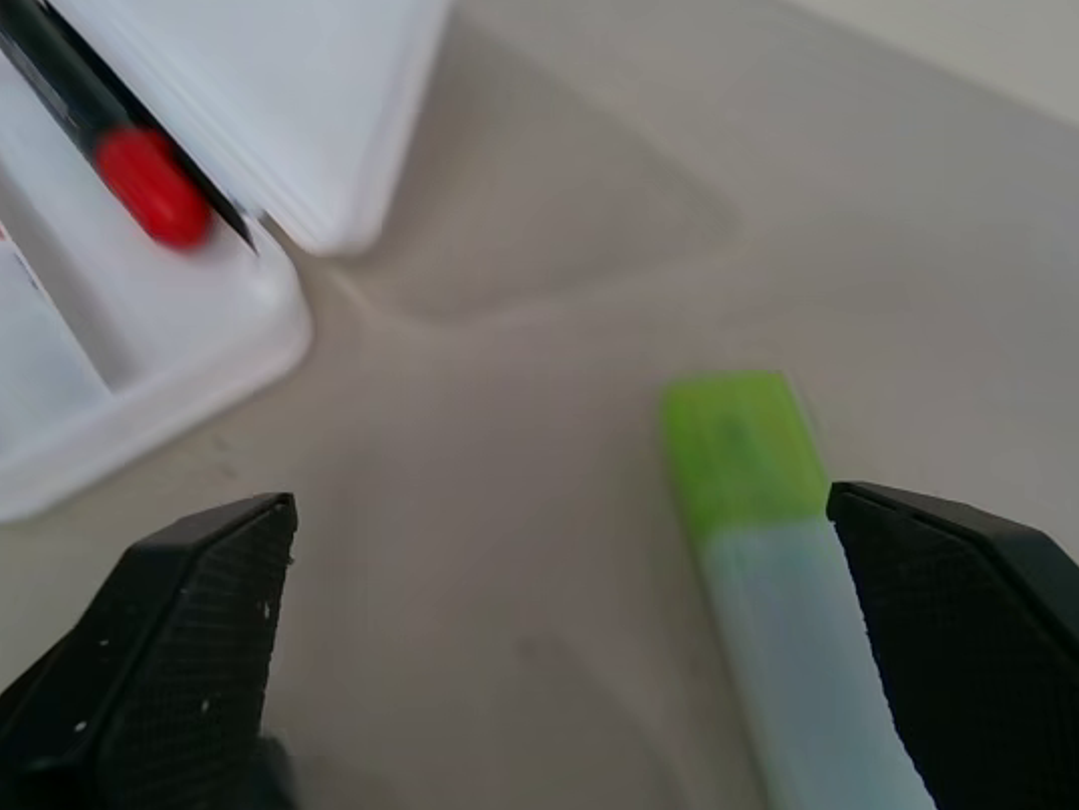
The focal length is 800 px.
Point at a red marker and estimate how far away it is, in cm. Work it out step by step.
Location: (133, 155)
Edges: (73, 139), (119, 100)
Span in pixels = sqrt((119 - 73)^2 + (139 - 100)^2) = 60 px
Actual span: about 1.5 cm
Depth = focal length * actual span / span in pixels = 800 * 1.5 / 60 = 20.0 cm
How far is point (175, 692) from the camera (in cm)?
6.5
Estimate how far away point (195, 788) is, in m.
0.068
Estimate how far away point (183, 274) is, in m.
0.182
